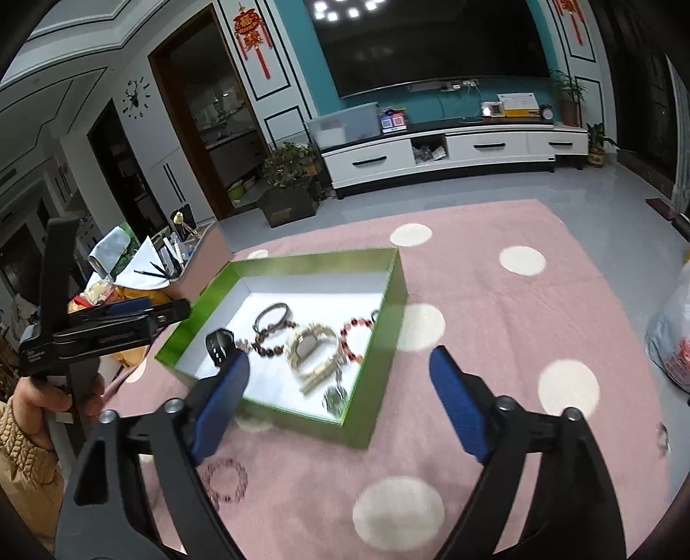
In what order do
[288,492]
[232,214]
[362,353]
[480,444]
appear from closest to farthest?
[480,444] → [288,492] → [362,353] → [232,214]

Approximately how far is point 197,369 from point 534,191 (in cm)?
179.4

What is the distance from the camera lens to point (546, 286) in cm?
26.0

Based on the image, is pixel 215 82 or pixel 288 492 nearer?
pixel 288 492

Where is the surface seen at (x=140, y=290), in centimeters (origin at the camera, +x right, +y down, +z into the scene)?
(-42.8, 2.3, 44.7)

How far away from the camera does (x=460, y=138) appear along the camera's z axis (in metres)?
1.410

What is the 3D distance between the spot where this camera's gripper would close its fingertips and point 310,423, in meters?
0.090

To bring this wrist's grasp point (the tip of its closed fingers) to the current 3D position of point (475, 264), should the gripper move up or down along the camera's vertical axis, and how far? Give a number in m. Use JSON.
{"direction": "up", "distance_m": 0.058}

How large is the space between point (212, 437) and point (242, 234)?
212.5 cm

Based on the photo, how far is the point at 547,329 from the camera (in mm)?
220

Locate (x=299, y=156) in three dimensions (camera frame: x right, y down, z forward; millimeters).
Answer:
(-314, -922, 1826)

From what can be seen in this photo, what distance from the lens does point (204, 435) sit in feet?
0.219

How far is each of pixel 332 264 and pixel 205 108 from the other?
176.53 inches

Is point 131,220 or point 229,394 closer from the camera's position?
point 229,394

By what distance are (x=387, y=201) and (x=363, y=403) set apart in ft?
5.220

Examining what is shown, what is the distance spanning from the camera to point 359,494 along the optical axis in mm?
167

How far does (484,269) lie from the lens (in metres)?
0.321

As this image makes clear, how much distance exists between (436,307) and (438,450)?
0.170 meters

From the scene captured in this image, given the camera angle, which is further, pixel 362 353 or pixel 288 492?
pixel 362 353

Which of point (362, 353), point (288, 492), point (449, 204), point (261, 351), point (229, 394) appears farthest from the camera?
point (449, 204)

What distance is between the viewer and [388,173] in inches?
66.28

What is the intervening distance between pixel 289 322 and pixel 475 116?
2.019 meters

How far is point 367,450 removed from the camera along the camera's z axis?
0.199 meters

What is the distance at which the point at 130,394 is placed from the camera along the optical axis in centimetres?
32.9

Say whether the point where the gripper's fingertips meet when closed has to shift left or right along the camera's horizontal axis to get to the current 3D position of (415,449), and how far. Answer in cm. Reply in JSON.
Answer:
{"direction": "right", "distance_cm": 6.2}

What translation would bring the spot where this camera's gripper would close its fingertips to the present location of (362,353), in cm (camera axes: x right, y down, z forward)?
(2.2, 4.5, 15.4)

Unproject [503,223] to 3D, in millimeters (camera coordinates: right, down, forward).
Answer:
(275, -95, 383)
